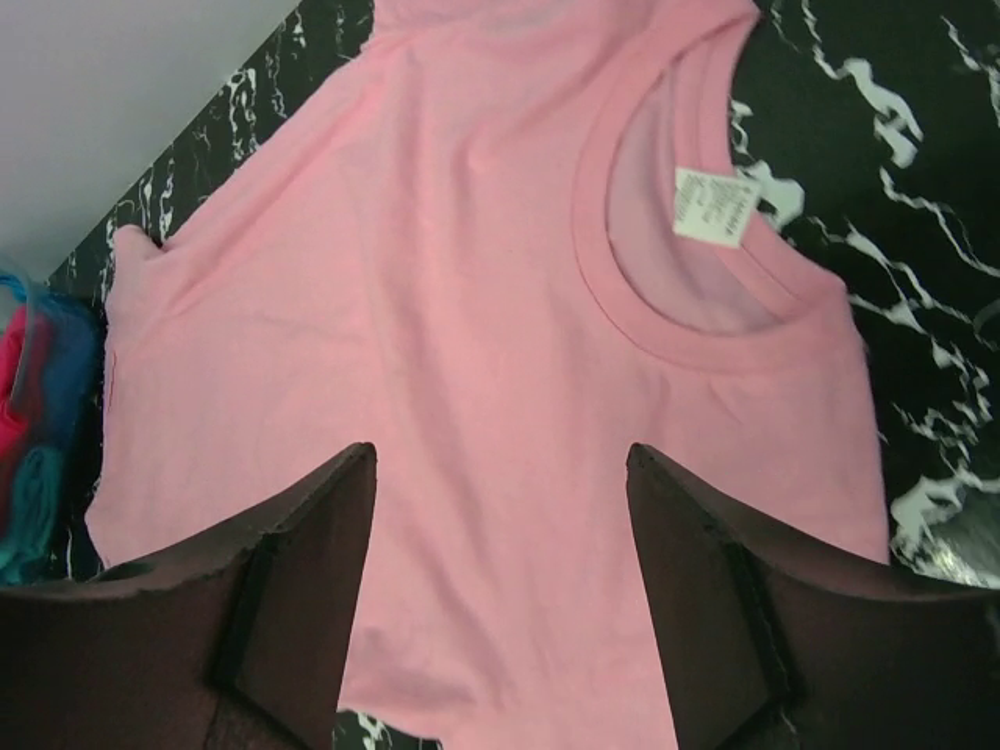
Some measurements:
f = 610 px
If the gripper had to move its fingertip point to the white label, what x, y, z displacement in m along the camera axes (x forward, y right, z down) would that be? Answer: [0.126, 0.095, -0.100]
